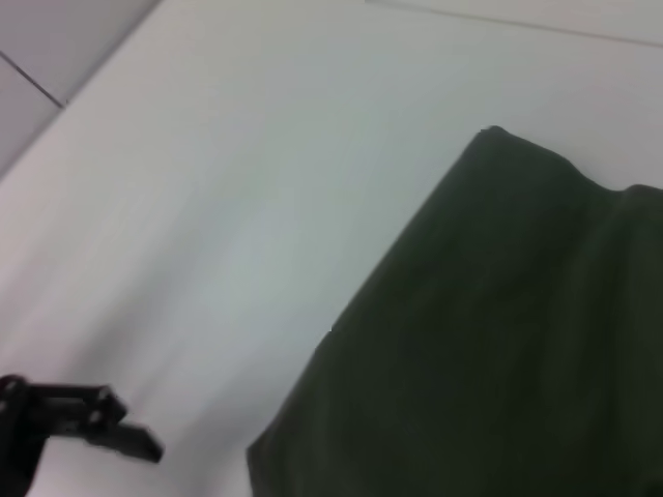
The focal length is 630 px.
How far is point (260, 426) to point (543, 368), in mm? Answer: 167 mm
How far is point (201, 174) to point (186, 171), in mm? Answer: 18 mm
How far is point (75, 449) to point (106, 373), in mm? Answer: 54 mm
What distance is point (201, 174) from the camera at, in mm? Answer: 515 mm
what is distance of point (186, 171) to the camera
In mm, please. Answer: 526 mm
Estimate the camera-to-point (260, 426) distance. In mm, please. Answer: 367 mm
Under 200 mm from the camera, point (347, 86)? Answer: no
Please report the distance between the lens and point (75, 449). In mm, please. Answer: 428 mm
